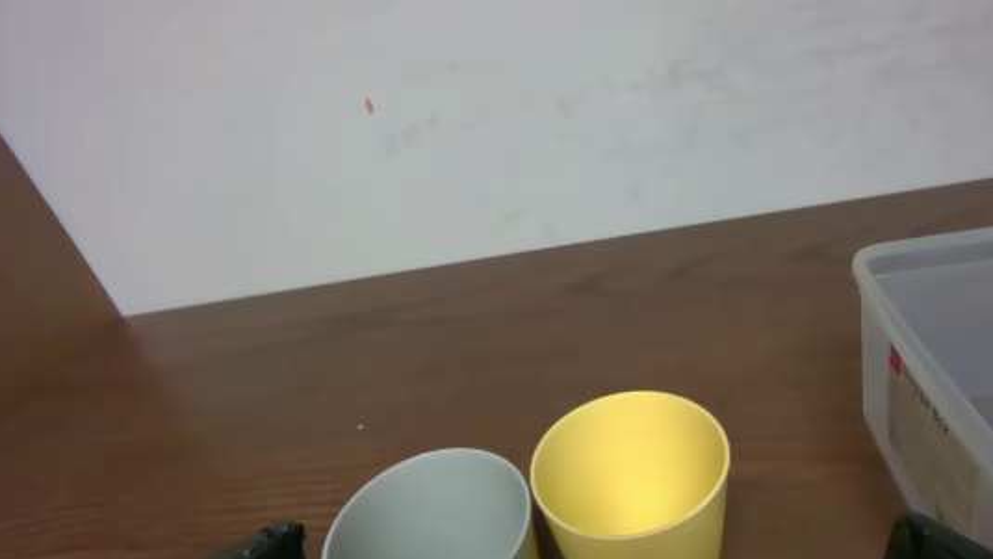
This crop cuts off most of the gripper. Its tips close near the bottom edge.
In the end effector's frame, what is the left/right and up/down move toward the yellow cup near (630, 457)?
Move 21 millimeters right and 97 millimeters down.
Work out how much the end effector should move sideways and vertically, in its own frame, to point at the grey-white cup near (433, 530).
You'd move 66 millimeters left and 120 millimeters down.
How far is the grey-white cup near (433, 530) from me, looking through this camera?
The depth is 263 millimeters.
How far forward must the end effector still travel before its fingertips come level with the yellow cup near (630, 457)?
Approximately 150 millimeters.
